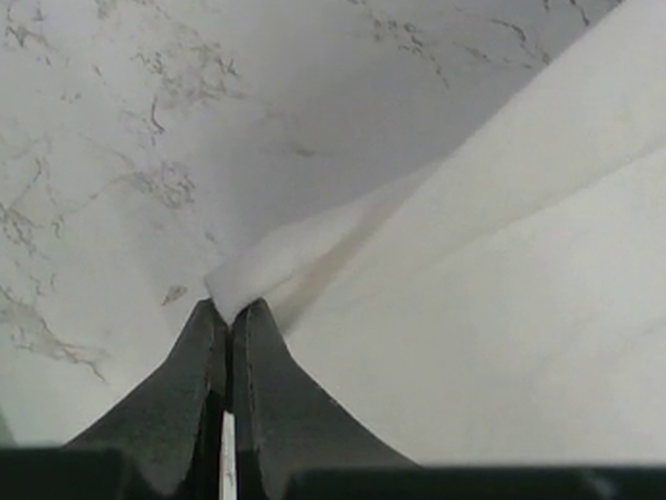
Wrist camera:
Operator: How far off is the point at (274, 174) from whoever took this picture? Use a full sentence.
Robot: From the lens, the point at (274, 174) is about 29.4 centimeters away.
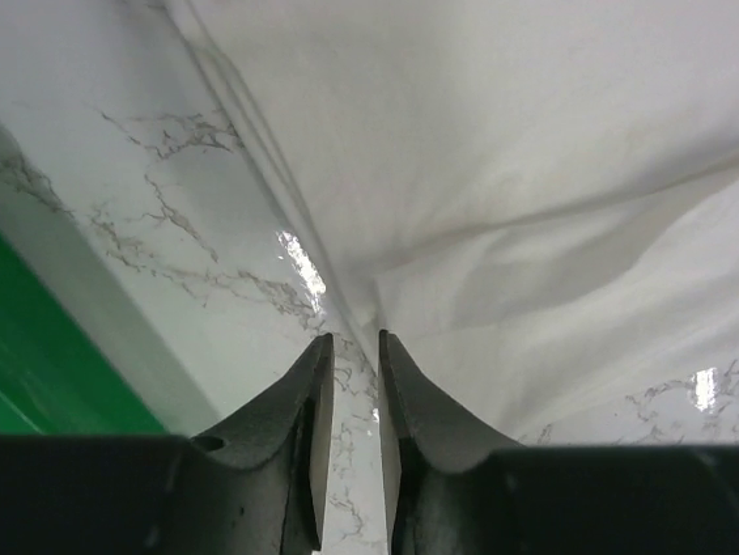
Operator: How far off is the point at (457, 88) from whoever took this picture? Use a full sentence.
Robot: From the lens, the point at (457, 88) is about 16.9 centimeters away.
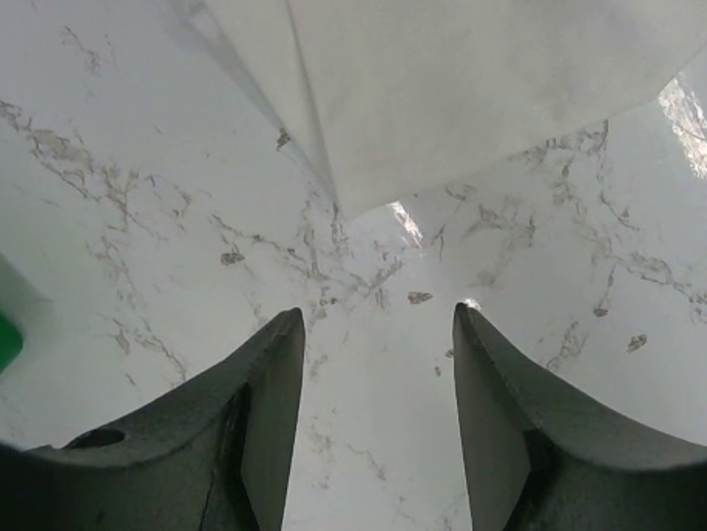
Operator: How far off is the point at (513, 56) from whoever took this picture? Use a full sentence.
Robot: From the lens, the point at (513, 56) is about 22.6 centimeters away.
